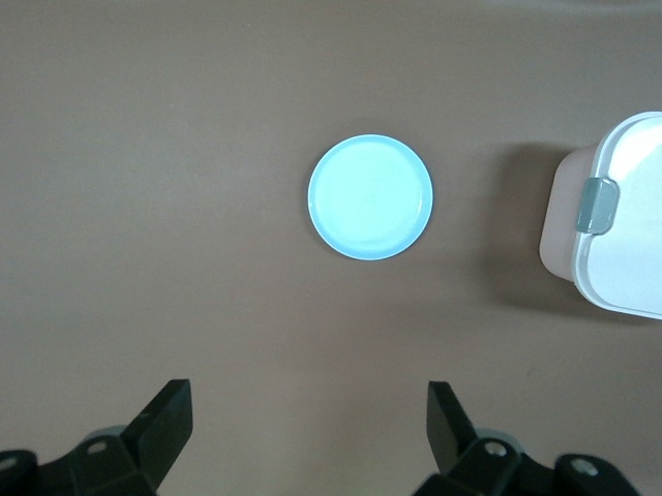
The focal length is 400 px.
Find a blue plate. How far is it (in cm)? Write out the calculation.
Pixel: (371, 197)
Edge pixels: (307, 197), (432, 197)
Size in the image = 432 - 307 = 125 px
Actual size: about 18.8 cm
Distance from the camera = focal length * actual size / size in the image = 400 * 18.8 / 125 = 60.2 cm
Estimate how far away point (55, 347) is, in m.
0.637
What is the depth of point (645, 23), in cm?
59.0
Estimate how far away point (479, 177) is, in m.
0.614
